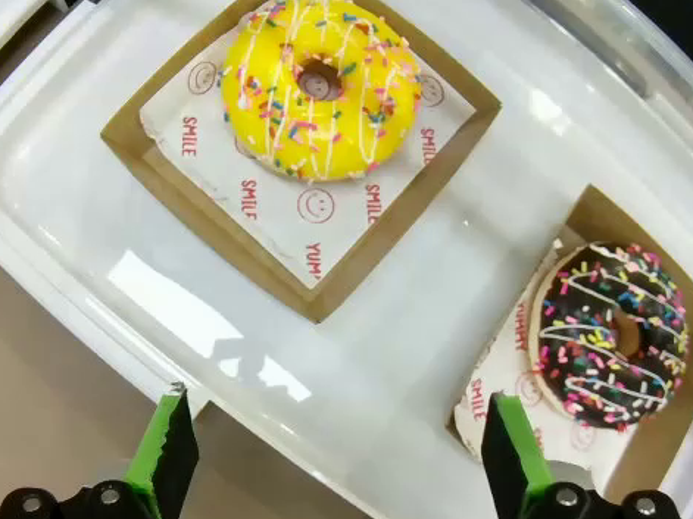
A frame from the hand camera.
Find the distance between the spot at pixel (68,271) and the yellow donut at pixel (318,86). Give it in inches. about 5.8 inches
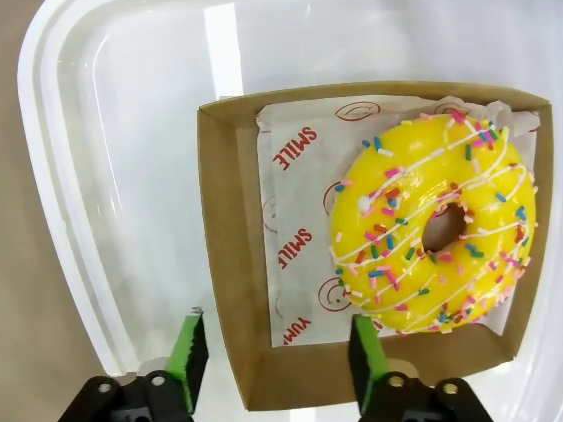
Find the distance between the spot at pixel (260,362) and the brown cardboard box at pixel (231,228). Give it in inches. about 2.8 inches
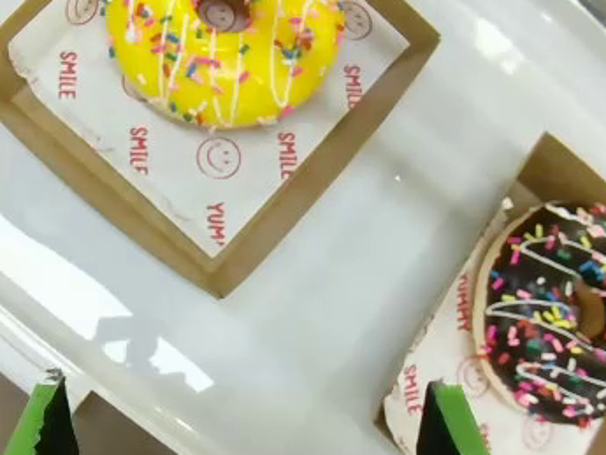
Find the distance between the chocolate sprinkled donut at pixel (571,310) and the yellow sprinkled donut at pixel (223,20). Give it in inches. about 7.2 inches
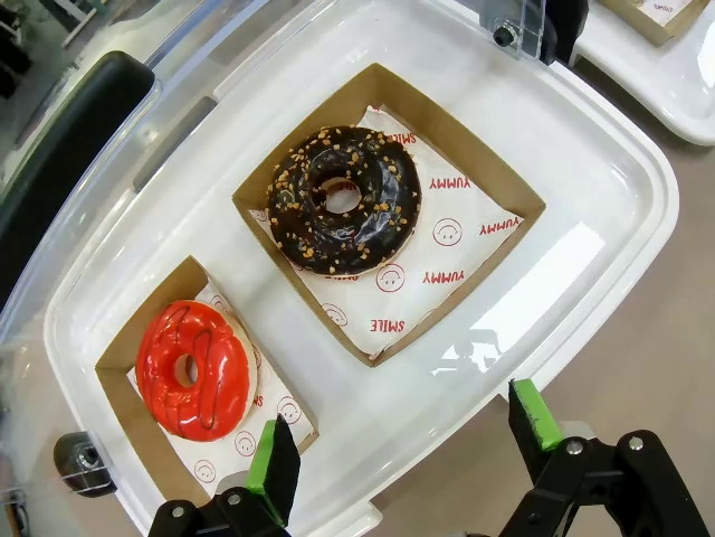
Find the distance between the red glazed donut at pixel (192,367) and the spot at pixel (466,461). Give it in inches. about 7.3 inches
